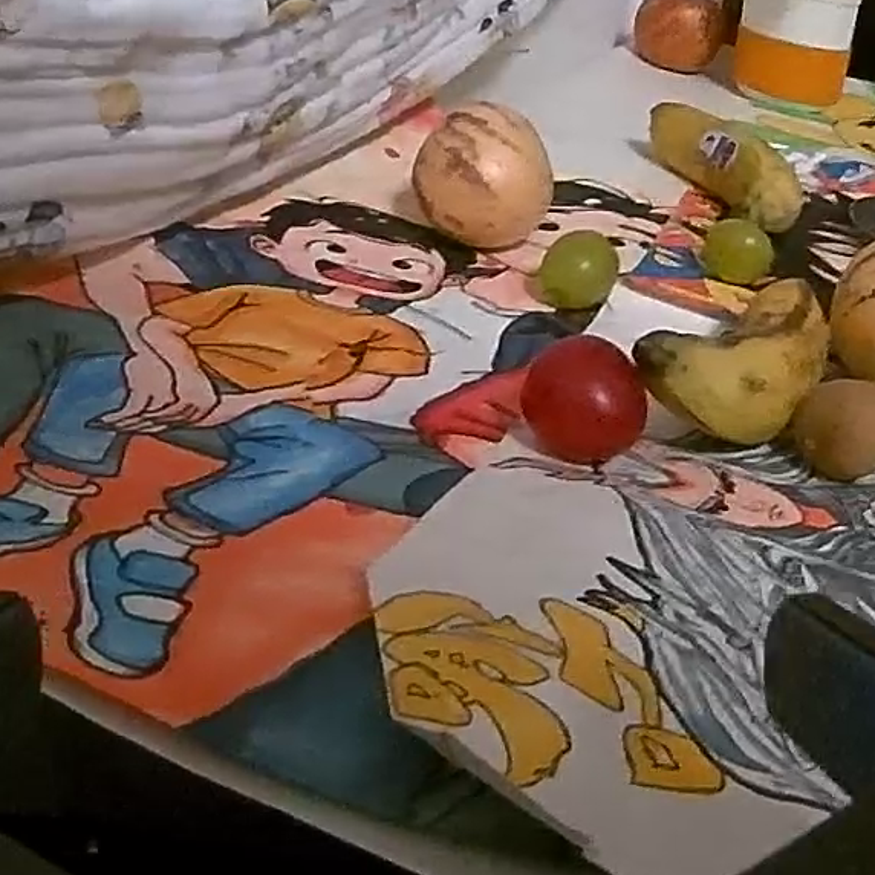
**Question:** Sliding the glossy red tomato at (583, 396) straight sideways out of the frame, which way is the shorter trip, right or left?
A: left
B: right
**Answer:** B

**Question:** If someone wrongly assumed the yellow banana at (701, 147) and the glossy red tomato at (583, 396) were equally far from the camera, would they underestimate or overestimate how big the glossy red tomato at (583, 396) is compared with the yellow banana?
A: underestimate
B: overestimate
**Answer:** B

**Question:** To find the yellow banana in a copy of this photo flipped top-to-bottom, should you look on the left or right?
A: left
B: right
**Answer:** B

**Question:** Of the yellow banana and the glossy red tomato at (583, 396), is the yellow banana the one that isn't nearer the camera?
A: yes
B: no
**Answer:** A

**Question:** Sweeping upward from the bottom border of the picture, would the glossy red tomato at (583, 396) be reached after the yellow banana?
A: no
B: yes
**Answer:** A

